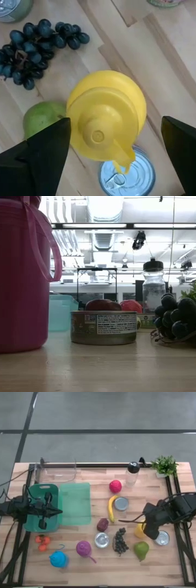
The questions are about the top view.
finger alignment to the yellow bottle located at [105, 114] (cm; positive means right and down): (-0.9, -0.9)
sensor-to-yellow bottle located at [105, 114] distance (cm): 10.6
